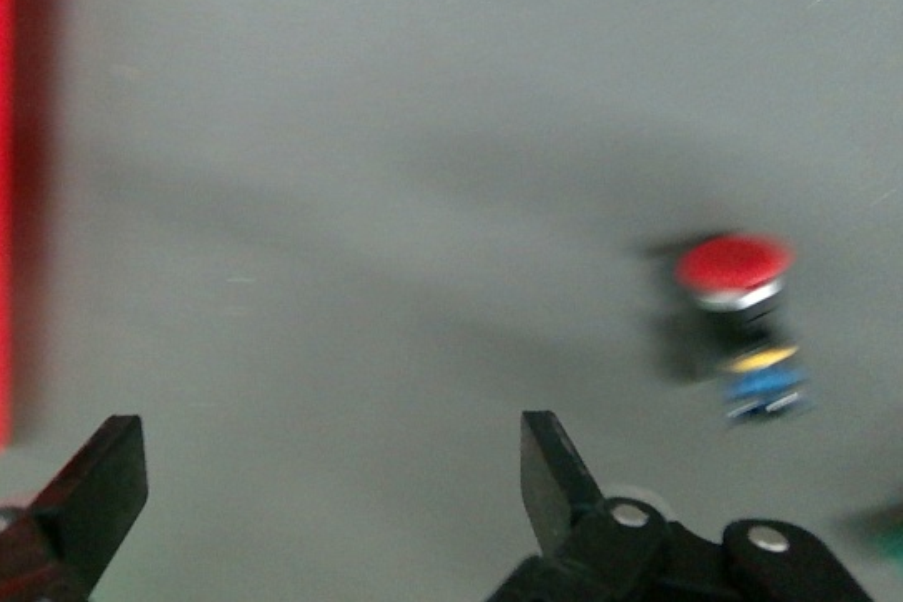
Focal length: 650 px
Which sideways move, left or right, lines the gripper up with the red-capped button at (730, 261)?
right
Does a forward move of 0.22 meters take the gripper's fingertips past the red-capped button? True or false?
true
